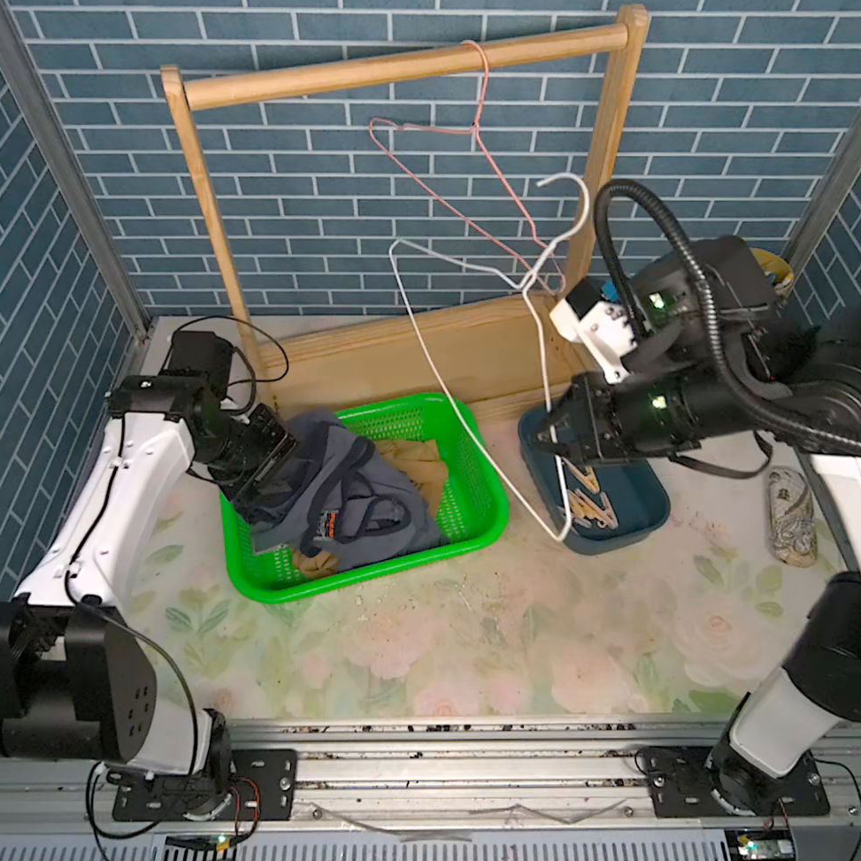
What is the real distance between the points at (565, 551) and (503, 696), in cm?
21.9
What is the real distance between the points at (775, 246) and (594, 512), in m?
0.586
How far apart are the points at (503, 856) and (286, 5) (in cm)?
105.0
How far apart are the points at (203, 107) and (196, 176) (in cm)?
7.7
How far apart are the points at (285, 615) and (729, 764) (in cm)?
55.0
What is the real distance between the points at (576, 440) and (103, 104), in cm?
86.6
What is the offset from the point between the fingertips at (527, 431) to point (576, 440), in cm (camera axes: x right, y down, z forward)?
1.9, -0.2, -10.3
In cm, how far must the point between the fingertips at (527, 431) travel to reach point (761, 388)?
23.3
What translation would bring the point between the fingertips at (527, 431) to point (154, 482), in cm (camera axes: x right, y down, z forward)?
-30.8, 3.8, -4.2
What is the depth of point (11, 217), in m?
0.900
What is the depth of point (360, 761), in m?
0.781
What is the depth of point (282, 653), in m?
0.851
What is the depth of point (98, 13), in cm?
84.0
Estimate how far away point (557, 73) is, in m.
0.922
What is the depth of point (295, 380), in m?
1.134
